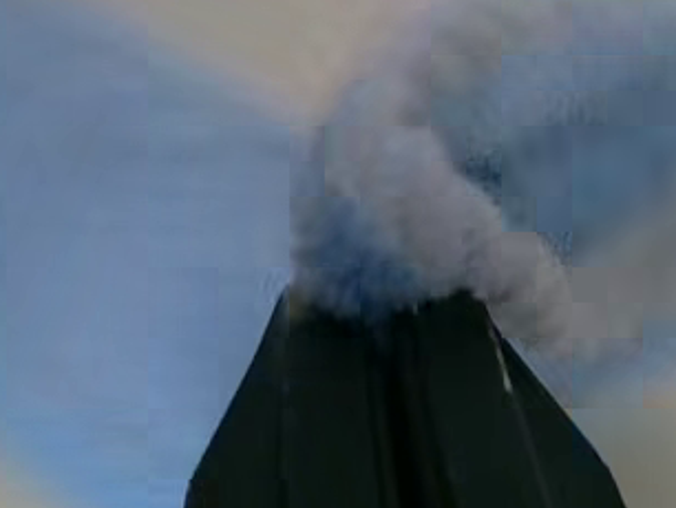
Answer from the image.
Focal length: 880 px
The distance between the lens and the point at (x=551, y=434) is 69 mm.
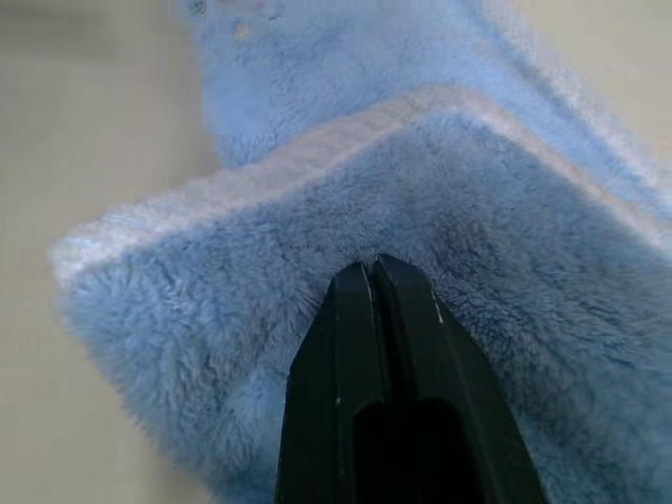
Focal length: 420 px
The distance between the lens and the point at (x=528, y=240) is 92 mm.
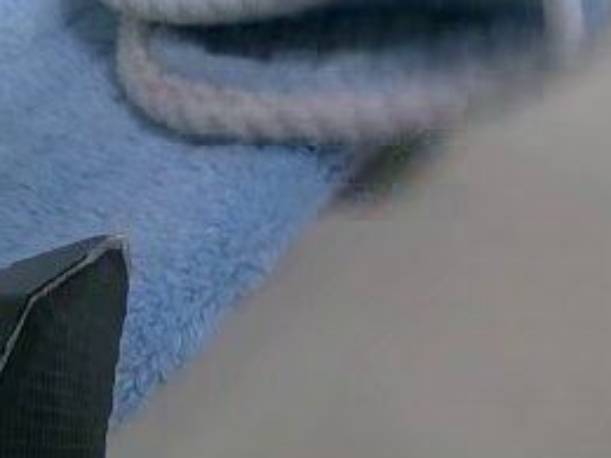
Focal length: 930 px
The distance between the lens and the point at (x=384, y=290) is 173 mm.
